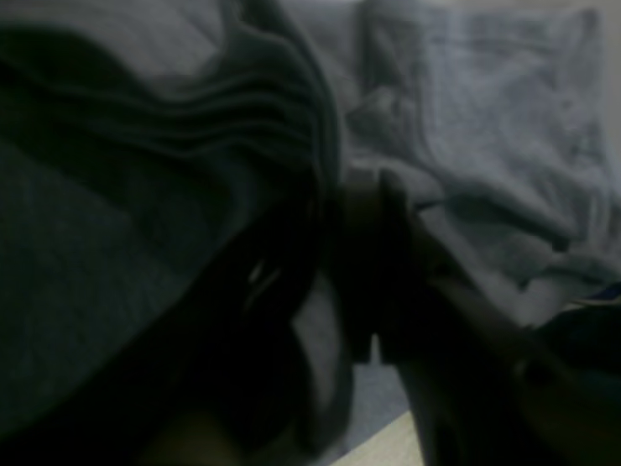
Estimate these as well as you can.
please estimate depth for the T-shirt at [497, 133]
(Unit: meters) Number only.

0.252

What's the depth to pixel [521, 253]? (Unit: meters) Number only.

0.258

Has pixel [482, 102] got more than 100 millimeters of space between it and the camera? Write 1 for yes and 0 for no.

1

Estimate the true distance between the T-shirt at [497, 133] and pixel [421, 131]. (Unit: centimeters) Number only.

6.2

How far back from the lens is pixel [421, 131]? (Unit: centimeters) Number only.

21.9

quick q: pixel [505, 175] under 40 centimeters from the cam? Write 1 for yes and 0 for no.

1

